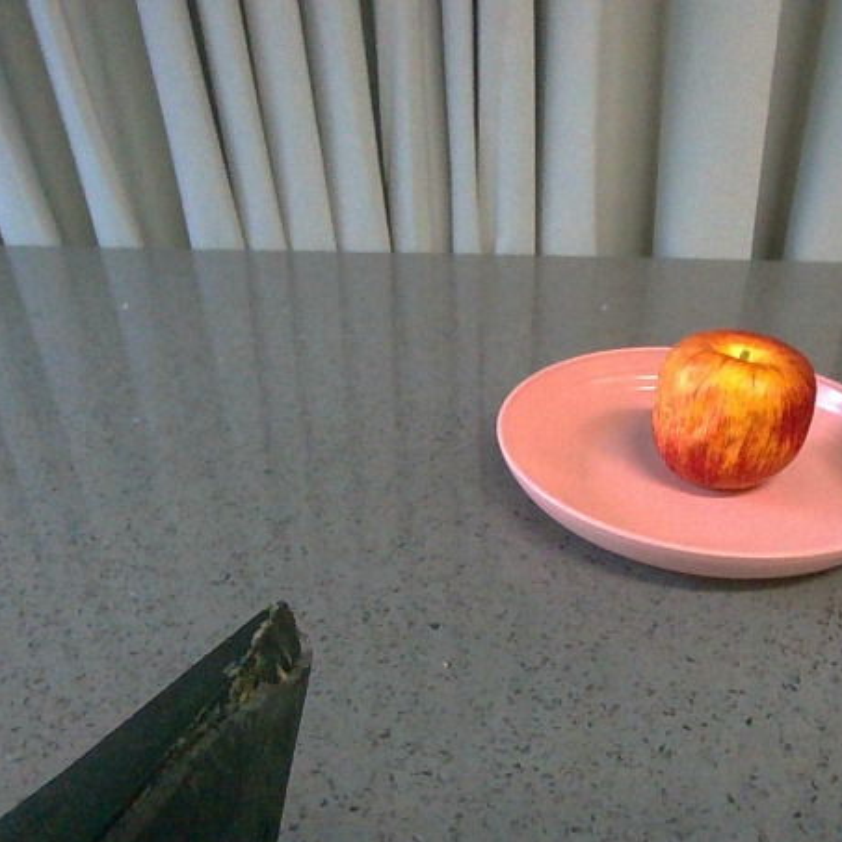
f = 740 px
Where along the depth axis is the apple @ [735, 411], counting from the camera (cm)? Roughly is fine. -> 30 cm
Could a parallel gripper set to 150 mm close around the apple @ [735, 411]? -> yes
